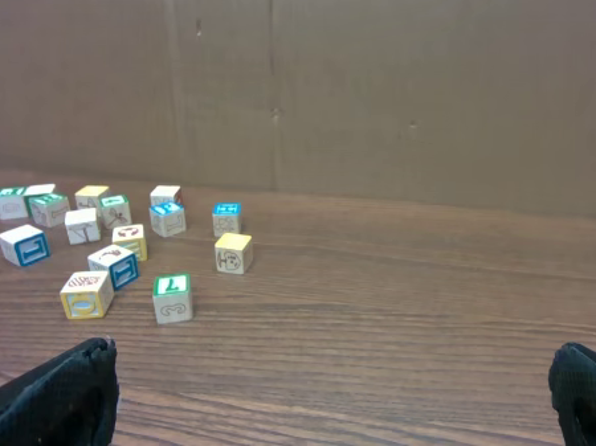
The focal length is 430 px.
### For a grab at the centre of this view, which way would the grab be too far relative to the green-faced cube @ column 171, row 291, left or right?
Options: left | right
right

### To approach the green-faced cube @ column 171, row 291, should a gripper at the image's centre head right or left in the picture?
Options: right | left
left

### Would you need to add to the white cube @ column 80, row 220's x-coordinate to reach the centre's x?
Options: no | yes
yes

